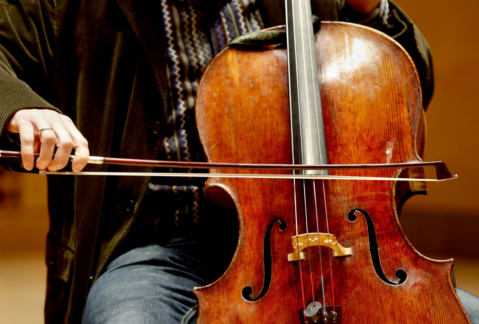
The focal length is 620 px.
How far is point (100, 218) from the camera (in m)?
1.192
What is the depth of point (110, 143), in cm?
121.0
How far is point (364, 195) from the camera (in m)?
0.980
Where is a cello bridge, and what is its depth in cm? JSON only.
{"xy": [316, 242], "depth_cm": 92.5}
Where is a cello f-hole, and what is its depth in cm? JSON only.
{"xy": [266, 262], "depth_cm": 94.1}
